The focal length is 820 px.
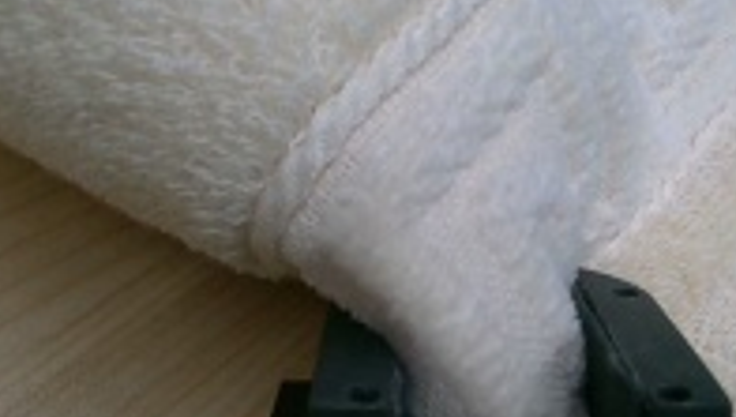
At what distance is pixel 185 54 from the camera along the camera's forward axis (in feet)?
0.255

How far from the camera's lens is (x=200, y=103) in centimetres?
7.8

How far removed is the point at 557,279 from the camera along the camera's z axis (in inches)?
3.54

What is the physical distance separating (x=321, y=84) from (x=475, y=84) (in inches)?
0.65

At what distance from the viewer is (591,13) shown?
9.9 cm

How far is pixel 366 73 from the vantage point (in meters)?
0.081

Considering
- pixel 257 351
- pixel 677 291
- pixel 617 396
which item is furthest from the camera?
pixel 257 351

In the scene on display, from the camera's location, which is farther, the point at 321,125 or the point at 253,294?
the point at 253,294

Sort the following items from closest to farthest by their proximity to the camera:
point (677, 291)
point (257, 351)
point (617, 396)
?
point (617, 396), point (677, 291), point (257, 351)

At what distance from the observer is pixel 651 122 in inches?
4.12

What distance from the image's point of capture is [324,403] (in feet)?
0.244

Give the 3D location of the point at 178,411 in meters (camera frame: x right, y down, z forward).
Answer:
(-0.026, 0.028, 0.112)

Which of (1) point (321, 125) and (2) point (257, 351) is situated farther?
(2) point (257, 351)

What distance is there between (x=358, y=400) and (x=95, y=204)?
70 millimetres

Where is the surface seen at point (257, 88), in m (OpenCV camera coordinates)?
(-0.010, -0.011, 0.079)

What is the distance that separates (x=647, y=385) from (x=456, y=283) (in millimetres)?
21

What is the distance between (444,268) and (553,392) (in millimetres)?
18

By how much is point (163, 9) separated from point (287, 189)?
2.0 centimetres

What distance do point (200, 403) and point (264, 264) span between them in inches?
1.41

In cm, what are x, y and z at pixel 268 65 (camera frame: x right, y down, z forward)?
(-0.9, -1.3, 7.9)

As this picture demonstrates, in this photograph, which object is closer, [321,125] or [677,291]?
[321,125]

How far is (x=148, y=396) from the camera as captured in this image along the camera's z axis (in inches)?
4.44

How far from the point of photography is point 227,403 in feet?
0.377
